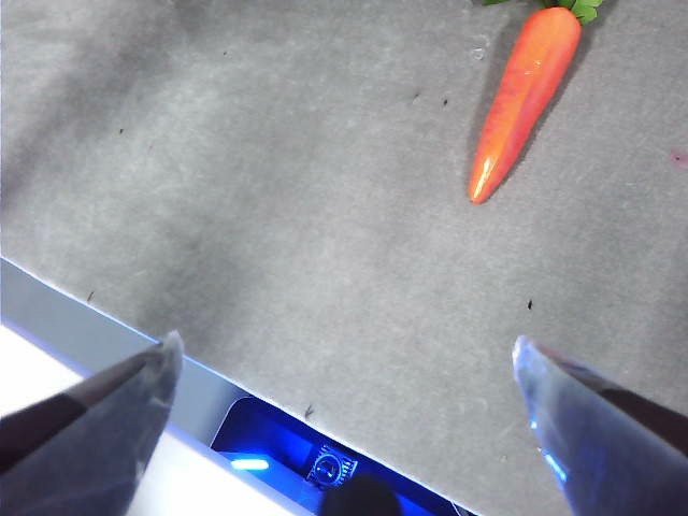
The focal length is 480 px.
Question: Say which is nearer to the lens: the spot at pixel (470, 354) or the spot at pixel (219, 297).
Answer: the spot at pixel (470, 354)

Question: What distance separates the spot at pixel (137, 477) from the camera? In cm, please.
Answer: 10.9 cm

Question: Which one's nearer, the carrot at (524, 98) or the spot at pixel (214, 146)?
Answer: the carrot at (524, 98)

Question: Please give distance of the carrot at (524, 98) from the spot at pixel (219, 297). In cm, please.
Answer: 26.1 cm

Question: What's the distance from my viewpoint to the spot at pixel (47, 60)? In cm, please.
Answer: 51.2 cm

